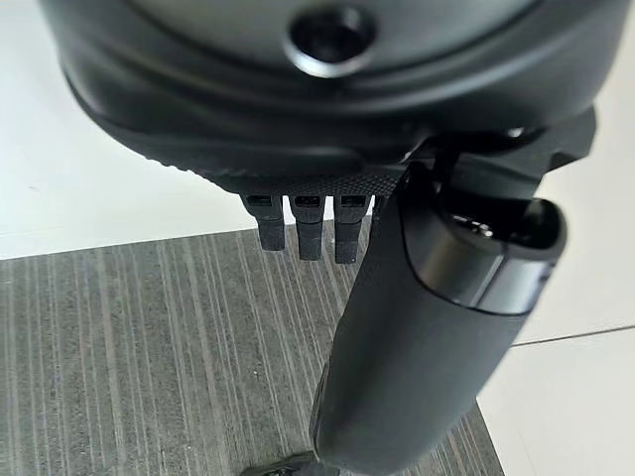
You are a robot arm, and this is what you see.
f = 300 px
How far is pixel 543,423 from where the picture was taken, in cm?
It's about 56 cm away.
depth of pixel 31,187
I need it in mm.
412 mm.
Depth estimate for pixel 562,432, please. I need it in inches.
About 21 in.
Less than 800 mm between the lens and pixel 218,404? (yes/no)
Yes.
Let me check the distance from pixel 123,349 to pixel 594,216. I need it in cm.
Roughly 80 cm.
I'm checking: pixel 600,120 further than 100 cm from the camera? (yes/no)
No.
